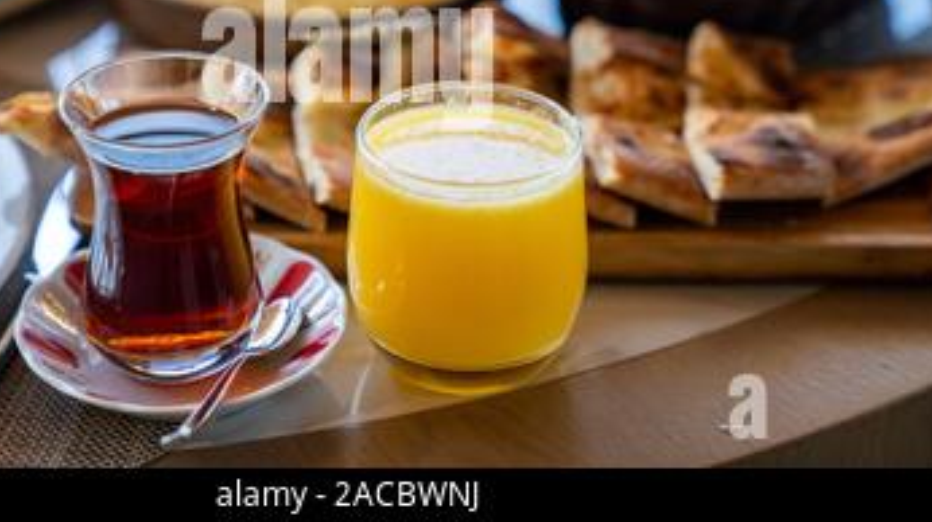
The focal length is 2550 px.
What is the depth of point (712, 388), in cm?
89.6
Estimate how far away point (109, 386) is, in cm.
85.8
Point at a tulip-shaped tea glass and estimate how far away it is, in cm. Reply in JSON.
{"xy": [168, 208], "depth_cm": 85.7}
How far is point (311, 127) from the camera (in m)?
0.986
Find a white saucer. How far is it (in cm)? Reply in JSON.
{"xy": [154, 399], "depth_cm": 85.3}
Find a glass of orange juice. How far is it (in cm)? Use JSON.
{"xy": [467, 227], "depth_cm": 85.7}
